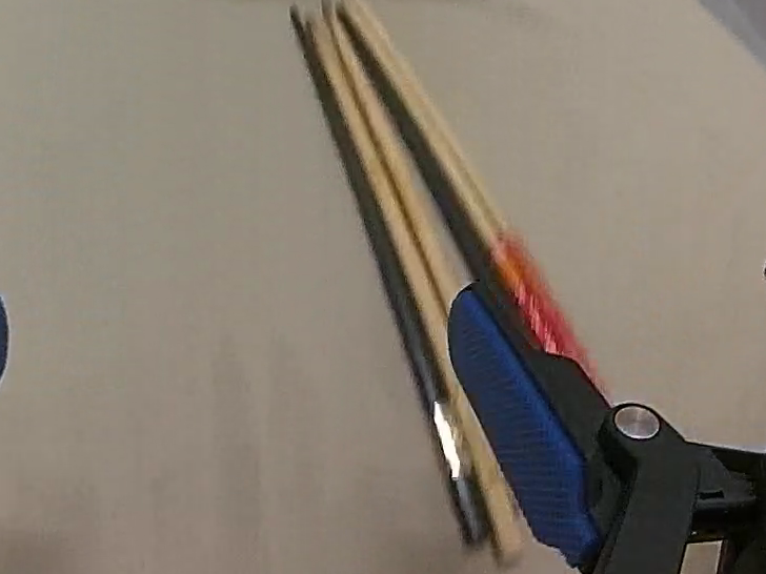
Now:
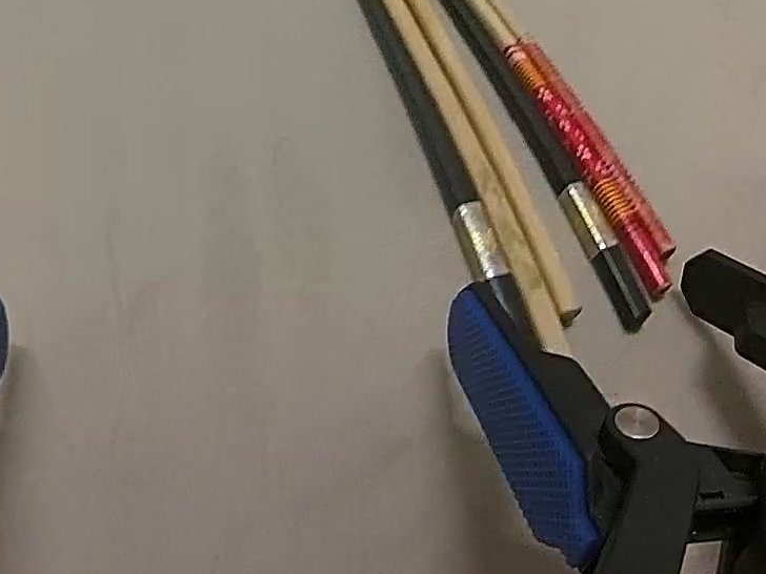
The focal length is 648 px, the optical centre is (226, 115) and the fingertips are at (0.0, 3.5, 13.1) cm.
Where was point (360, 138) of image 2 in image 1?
[350, 345]
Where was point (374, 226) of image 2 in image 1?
[357, 427]
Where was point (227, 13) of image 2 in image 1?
[234, 212]
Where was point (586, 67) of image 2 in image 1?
[564, 248]
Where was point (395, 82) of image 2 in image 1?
[385, 290]
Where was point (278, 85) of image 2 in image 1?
[279, 293]
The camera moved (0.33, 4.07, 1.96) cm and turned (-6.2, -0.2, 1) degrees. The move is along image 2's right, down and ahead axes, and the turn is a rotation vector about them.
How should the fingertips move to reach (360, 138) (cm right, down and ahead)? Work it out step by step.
In image 1: (350, 345)
Lens distortion: too large to triangulate
Depth ~ 16.6 cm
Right of the camera = (x - centre x) * depth / focal length = (360 - 226) * 16.6 / 648 = 3.4 cm
Down from the camera = (y - centre y) * depth / focal length = (138 - 115) * 16.6 / 648 = 0.6 cm
Offset = (right, down, depth) - fingertips = (3.4, 0.6, 16.6) - (0.0, 3.5, 13.1) = (3.4, -2.9, 3.5) cm
Between the fingers? no
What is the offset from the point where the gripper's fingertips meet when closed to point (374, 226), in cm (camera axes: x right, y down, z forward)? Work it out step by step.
In image 1: (357, 427)
Lens distortion: too large to triangulate
Depth ~ 14.8 cm
Right of the camera = (x - centre x) * depth / focal length = (374 - 226) * 14.8 / 648 = 3.4 cm
Down from the camera = (y - centre y) * depth / focal length = (226 - 115) * 14.8 / 648 = 2.5 cm
Offset = (right, down, depth) - fingertips = (3.4, 2.5, 14.8) - (0.0, 3.5, 13.1) = (3.4, -1.0, 1.7) cm
Between the fingers? no
